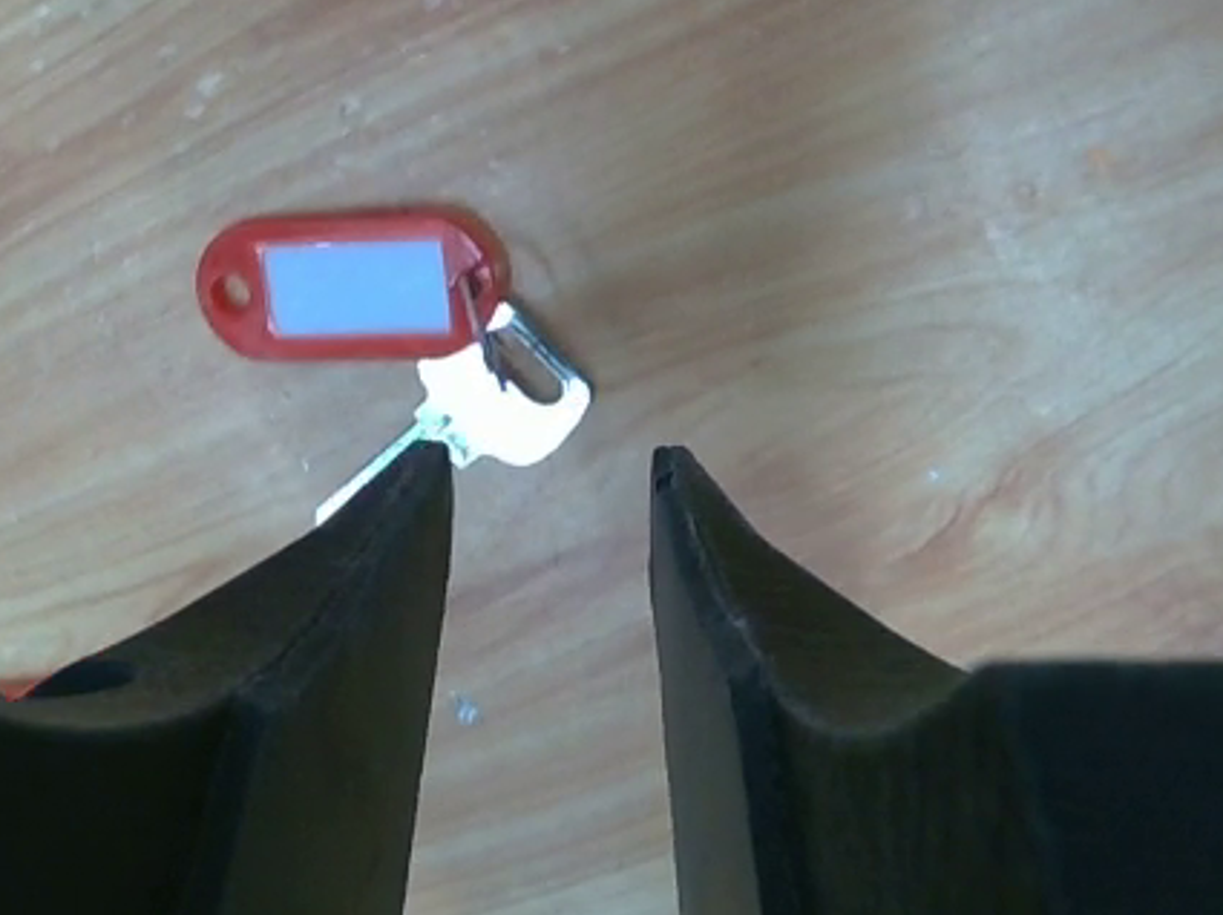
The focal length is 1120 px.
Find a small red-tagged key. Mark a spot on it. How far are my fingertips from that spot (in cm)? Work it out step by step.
Where the fingertips would meet: at (546, 474), depth ≈ 14.9 cm
Small red-tagged key: at (364, 283), depth ≈ 16.8 cm
Ahead = object depth − fingertip depth = 16.8 − 14.9 = 1.9 cm
Right of the fingertips ≈ -2.8 cm
Down from the fingertips ≈ -2.6 cm
Straight-line distance = √(ahead² + right² + down²) = √(1.9² + (-2.8)² + (-2.6)²) = 4.3 cm
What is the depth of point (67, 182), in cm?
17.5
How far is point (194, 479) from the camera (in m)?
0.189
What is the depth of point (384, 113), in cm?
16.1
